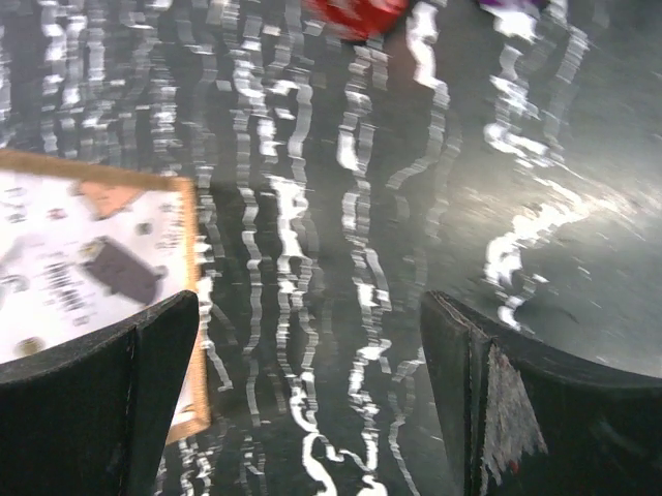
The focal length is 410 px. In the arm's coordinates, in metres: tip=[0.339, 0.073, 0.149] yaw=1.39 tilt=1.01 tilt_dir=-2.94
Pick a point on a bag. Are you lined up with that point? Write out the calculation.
Bag: at (92, 257)
Spot straight below the gripper: (416, 283)
Offset right in the picture ~ -0.199 m
Offset up in the picture ~ 0.015 m
Picture right, in the arm's axes = (cos(yaw), sin(yaw)) = (cos(1.39), sin(1.39)) = (0.180, 0.984)
Picture up, in the arm's axes = (-sin(yaw), cos(yaw)) = (-0.984, 0.180)
Move = offset right * picture right + offset up * picture up = -0.199 * (0.180, 0.984) + 0.015 * (-0.984, 0.180) = (-0.051, -0.193) m
New position = tip + move = (0.339, 0.073) + (-0.051, -0.193) = (0.288, -0.120) m
Distance to move = sqrt((-0.051)**2 + (-0.193)**2) = 0.200 m
Lined up (within 0.02 m)? 0.200 >= 0.02, so no
